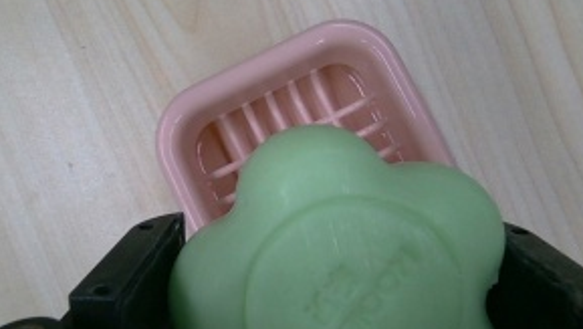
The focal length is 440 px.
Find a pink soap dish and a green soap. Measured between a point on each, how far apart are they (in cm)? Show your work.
Pink soap dish: at (327, 77), depth ≈ 15.8 cm
Green soap: at (331, 285), depth ≈ 7.0 cm
Offset across the image ≈ 6.0 cm
Depth offset = 15.8 − 7.0 = 8.8 cm
Total distance = √(offset across the image² + depth offset²) = √(6.0² + 8.8²) = 10.7 cm
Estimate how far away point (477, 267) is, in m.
0.08
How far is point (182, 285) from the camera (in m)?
0.08
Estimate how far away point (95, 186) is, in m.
0.17
